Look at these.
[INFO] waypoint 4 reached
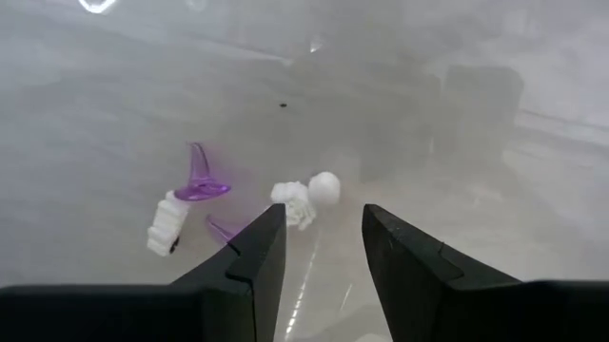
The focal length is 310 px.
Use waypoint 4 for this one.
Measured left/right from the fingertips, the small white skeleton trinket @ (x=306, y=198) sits 1 cm to the left.
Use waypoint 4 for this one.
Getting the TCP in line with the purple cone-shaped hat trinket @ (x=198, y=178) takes 6 cm to the left and 1 cm up.
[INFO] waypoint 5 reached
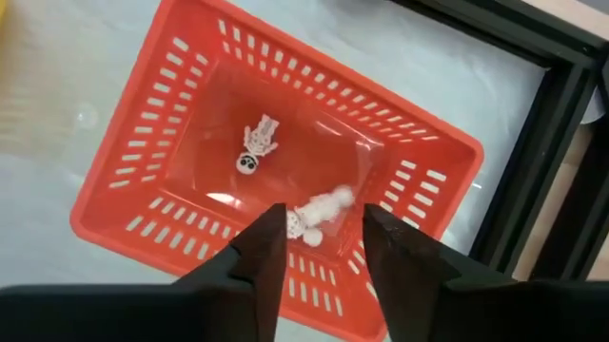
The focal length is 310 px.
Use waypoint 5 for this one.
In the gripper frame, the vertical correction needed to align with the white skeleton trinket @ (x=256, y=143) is 1 cm up.
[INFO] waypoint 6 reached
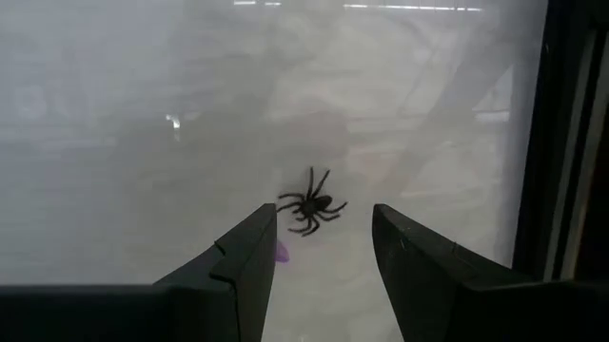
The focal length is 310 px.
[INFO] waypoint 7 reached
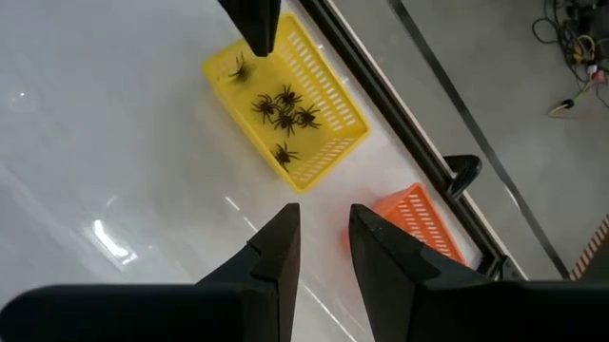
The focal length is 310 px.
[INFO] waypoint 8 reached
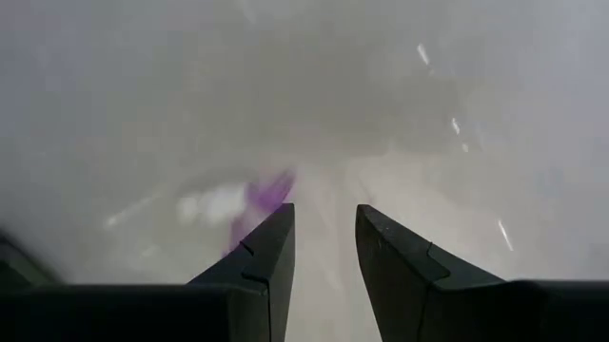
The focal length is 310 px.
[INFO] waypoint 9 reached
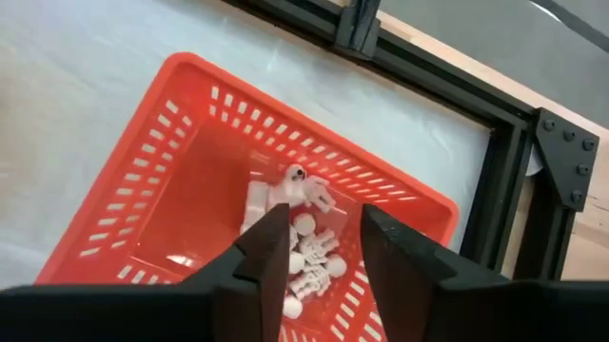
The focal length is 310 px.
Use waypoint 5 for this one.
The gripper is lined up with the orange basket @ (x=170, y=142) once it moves 8 cm to the left and 1 cm up.
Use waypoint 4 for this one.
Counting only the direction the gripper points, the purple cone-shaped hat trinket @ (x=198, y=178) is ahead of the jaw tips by 3 cm.
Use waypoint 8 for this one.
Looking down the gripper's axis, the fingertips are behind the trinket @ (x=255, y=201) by 4 cm.
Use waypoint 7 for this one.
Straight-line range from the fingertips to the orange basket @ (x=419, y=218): 31 cm.
